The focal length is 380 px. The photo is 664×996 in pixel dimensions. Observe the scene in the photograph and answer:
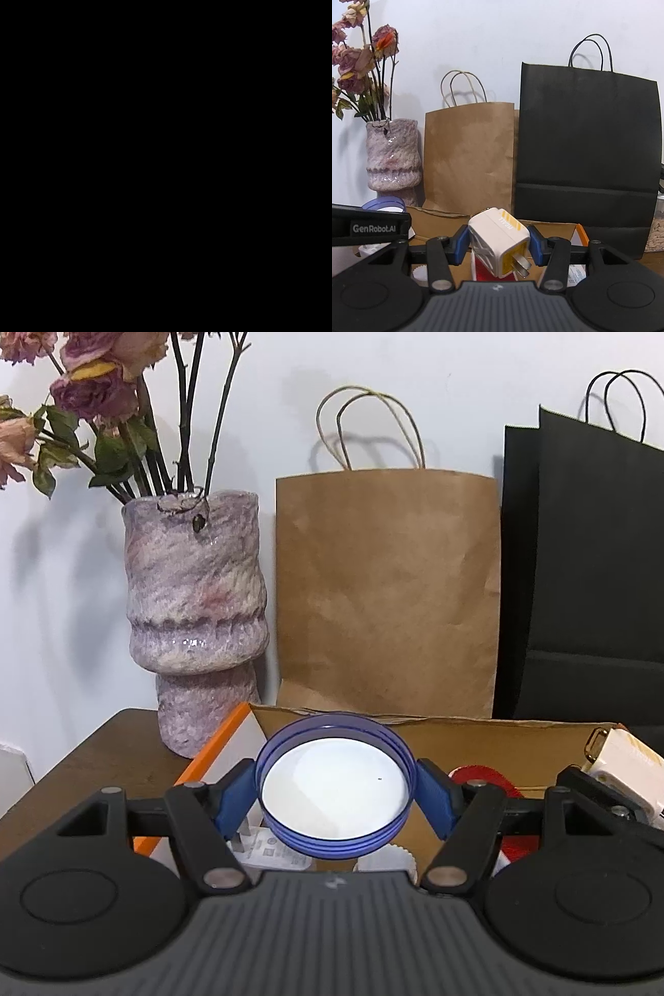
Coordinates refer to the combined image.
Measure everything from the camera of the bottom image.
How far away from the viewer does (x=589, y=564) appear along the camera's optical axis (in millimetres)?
243

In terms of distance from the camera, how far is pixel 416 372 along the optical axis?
298mm

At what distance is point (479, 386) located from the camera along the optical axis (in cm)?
29.3

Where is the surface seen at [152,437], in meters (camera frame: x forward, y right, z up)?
(0.221, -0.131, 0.167)

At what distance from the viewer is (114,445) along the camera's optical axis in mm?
245

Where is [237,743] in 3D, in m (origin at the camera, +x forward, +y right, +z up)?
(0.266, -0.069, -0.057)

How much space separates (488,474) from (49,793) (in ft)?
1.719

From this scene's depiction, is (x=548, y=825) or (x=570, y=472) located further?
(x=570, y=472)

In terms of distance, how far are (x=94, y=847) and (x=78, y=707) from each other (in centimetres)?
55.3

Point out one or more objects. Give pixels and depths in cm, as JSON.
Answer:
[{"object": "cardboard box", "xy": [493, 741], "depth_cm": 28.4}, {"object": "blue-rimmed lid", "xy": [334, 789], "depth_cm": 14.1}]

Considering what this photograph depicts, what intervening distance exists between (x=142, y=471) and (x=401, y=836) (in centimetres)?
35.1

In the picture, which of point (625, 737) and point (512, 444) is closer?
point (625, 737)

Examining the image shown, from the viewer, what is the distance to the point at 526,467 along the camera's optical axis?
252mm

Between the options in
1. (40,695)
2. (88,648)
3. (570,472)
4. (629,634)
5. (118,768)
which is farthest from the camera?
(40,695)

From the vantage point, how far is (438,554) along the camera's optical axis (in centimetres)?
29.9

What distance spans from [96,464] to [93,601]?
230mm

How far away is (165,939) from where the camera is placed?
4.0cm

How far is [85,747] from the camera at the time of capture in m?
0.345
